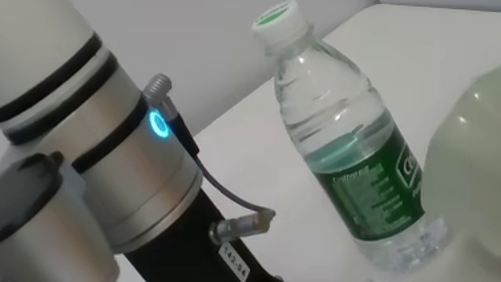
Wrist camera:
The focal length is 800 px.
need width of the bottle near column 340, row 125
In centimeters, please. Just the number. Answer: 5.8
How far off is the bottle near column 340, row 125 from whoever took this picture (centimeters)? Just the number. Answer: 46.9
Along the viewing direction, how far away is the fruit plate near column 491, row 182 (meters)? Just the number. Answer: 0.484
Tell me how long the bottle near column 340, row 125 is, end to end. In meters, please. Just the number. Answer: 0.181
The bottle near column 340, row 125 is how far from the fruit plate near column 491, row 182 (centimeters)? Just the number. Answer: 9.9
